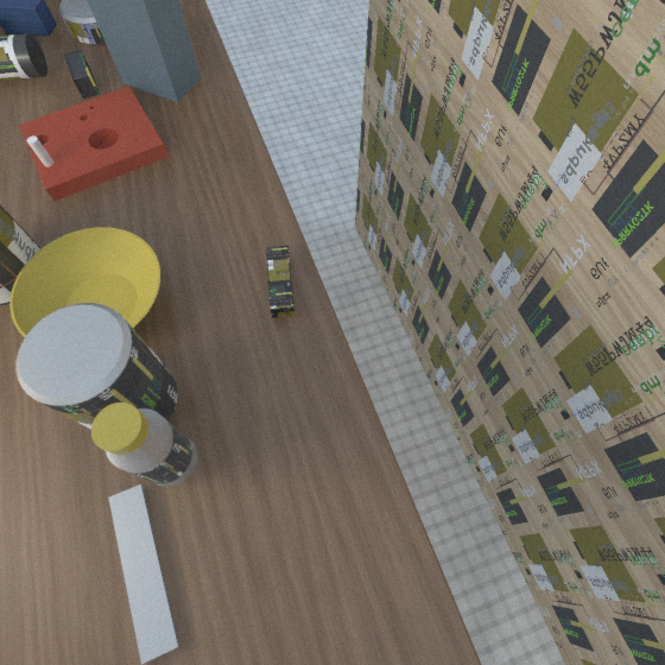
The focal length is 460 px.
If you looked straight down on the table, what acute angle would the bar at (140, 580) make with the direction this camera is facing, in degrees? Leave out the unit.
23

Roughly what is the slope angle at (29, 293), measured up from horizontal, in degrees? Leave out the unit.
49

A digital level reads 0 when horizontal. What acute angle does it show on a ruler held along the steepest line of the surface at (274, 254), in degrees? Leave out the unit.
0

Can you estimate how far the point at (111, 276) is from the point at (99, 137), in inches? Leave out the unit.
8

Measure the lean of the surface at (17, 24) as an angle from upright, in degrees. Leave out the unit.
0

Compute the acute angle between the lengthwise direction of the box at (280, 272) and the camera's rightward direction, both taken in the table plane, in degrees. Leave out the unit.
83

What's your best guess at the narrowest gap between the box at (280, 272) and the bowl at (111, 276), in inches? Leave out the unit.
4

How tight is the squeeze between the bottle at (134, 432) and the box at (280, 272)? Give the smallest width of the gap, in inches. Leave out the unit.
5

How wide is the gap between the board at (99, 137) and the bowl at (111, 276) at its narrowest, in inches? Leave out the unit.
4

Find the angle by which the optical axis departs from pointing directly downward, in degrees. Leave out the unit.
26

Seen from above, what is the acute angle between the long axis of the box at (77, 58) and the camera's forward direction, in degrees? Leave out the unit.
25

